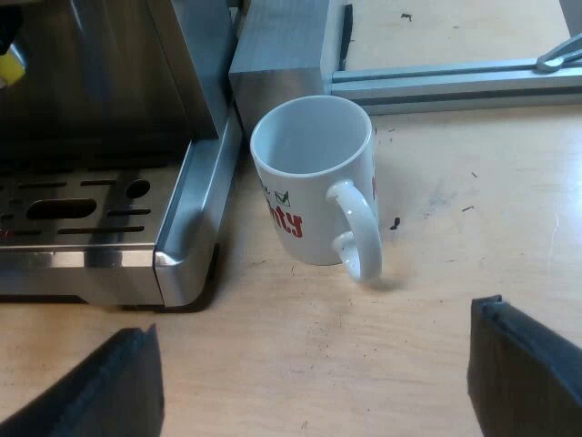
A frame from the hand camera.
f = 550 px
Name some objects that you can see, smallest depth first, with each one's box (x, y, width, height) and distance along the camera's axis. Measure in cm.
white mug: [250, 96, 132, 186]; 42.4 cm
silver espresso machine: [0, 0, 242, 308]; 45.6 cm
aluminum frame: [331, 58, 251, 57]; 46.6 cm

